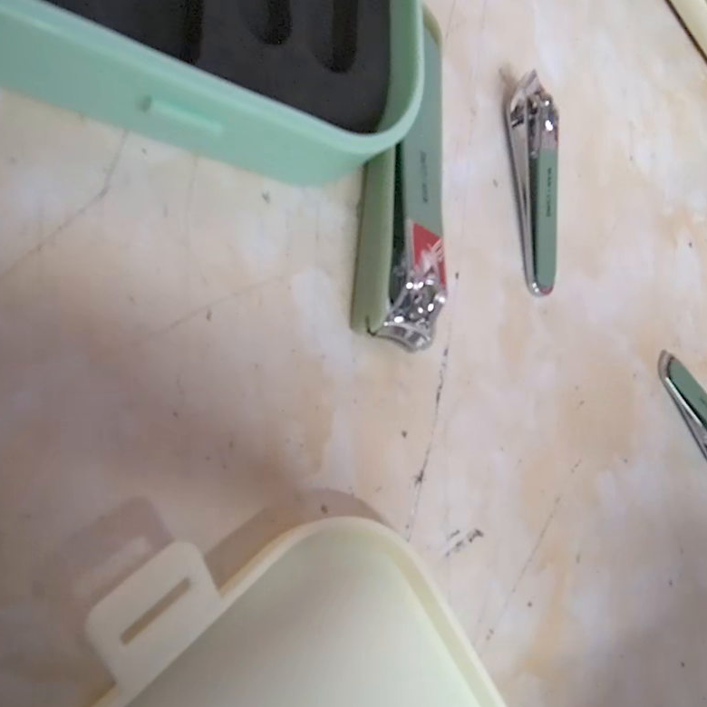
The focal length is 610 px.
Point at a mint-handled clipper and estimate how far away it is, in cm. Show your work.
Location: (530, 119)
Opposite edges: (532, 72), (532, 293)
Size in pixels = 293 - 72 = 221 px
Actual size ≈ 6.2 cm
Depth = focal length · actual size / size in pixels = 610 · 6.2 / 221 = 17.1 cm
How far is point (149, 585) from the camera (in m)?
0.105
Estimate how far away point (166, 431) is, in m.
0.109
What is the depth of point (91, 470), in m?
0.101
